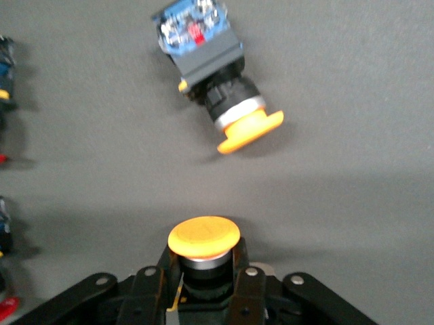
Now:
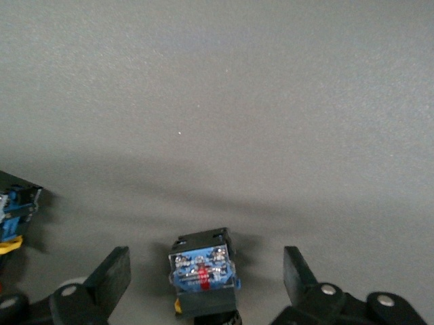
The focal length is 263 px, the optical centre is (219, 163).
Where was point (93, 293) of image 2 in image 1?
on the gripper
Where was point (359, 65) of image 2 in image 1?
out of view
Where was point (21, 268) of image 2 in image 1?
[22, 136]
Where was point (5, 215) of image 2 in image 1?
out of view
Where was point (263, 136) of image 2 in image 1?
out of view
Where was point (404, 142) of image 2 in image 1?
out of view
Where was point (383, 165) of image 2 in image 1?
out of view
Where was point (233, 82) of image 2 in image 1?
out of view
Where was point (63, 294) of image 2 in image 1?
on the gripper
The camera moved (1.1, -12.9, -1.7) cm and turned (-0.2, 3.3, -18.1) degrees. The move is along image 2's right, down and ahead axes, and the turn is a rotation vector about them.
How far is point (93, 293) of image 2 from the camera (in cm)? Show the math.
Same point in image 1: it moves with the camera, so can't triangulate
Estimated depth ≈ 11.4 cm
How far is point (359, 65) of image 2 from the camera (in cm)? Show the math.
Same point in image 1: out of view, so can't triangulate
Estimated depth ≈ 15.8 cm
